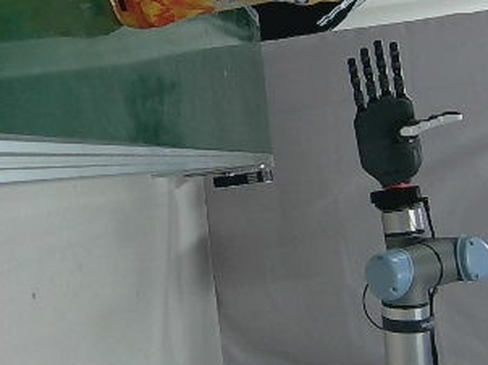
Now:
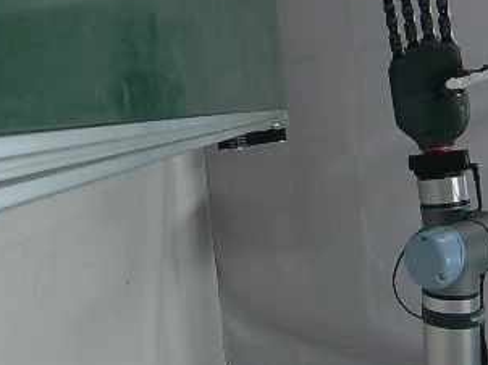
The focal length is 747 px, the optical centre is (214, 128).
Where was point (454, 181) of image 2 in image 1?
[411, 213]
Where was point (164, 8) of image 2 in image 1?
[165, 75]
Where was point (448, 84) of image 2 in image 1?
[401, 132]
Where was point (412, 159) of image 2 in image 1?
[374, 194]
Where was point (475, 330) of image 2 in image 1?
[426, 334]
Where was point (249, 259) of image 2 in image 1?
[245, 288]
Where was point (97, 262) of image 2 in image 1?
[115, 273]
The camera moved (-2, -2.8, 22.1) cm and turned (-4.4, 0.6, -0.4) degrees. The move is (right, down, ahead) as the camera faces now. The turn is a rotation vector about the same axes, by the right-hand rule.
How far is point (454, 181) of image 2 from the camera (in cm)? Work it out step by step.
Same point in image 1: (411, 213)
Lens distortion: small
Corrected for the turn = (411, 213) rotated by (4.4, -0.6, 0.4) degrees = (401, 156)
Shift in x = 401 - 454 = -53 px
Pixels from centre = 401 - 214 = 187 px
Depth = (focal length * move right - pixels from centre * move ahead) / shift = (747 * (-2) - 187 * 22.1) / (-53) = (-1494 - 4132.7) / (-53) = -5626.7 / (-53) = 106.2 cm
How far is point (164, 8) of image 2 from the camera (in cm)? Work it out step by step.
Same point in image 1: (165, 75)
Lens distortion: small
Corrected for the turn = (165, 75) rotated by (4.4, -0.6, 0.4) degrees = (157, 16)
Shift in y = 16 - 8 = 8 px, too small to triangulate
Depth by eye ~ 40.1 cm
